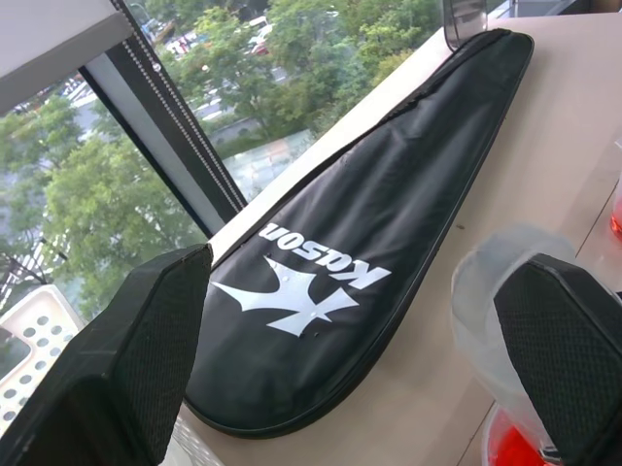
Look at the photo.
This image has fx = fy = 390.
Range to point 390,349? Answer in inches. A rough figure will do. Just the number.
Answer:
12
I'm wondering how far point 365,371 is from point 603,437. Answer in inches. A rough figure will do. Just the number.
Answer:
10
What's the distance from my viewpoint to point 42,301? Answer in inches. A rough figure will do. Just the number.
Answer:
11
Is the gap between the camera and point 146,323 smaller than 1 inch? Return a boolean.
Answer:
false
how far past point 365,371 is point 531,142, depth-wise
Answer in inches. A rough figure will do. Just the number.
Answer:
5
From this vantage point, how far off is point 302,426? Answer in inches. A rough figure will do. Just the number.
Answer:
11
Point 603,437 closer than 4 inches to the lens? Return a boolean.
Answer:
true
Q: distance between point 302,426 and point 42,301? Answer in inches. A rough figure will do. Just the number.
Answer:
8
